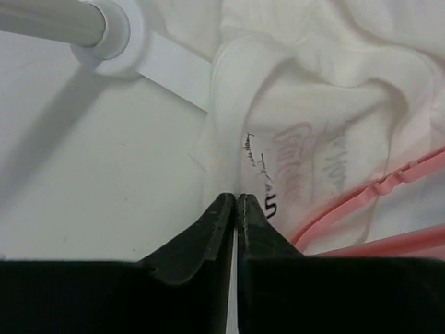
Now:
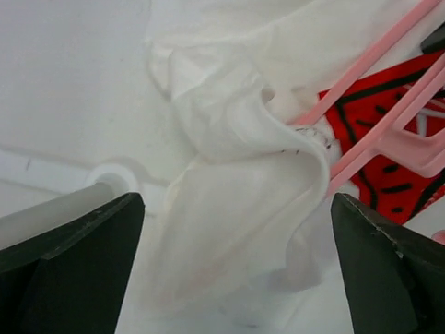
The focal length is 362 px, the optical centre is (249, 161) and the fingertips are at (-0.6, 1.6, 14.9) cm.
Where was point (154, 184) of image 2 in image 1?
[170, 41]
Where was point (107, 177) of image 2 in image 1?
[107, 6]
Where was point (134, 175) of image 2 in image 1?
[145, 17]
